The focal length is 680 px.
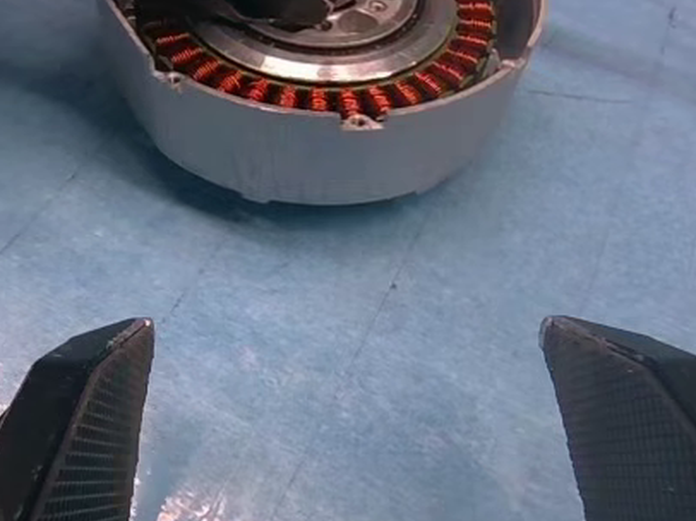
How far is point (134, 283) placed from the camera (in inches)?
5.09

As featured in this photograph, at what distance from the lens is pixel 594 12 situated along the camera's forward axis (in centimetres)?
20.6

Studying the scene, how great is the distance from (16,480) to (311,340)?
0.07m

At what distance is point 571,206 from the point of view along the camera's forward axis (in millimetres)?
160

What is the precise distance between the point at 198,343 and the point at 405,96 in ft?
0.20

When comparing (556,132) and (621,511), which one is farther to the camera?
(556,132)

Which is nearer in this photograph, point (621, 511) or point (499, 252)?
point (621, 511)

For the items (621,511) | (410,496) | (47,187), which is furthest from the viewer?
(47,187)

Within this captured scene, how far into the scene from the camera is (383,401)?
0.12 metres

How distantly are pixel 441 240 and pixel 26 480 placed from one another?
0.10 meters

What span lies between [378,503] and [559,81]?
4.89 inches

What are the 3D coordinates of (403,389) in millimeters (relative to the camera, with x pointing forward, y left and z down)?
(126, -10, 24)

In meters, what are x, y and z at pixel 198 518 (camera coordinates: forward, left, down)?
(0.107, 0.024, 0.042)

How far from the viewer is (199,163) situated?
0.445 ft

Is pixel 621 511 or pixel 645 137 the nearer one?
pixel 621 511

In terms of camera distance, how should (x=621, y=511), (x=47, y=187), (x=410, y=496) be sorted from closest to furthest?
(x=621, y=511), (x=410, y=496), (x=47, y=187)

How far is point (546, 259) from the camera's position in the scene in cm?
15.0

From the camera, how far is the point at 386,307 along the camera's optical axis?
0.14 metres

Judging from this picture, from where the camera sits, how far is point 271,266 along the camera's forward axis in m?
0.14

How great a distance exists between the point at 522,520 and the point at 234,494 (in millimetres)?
48

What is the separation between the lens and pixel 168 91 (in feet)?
0.41

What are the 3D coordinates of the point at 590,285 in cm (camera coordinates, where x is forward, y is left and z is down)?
(14.8, -5.0, 0.5)

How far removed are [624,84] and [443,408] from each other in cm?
11.2
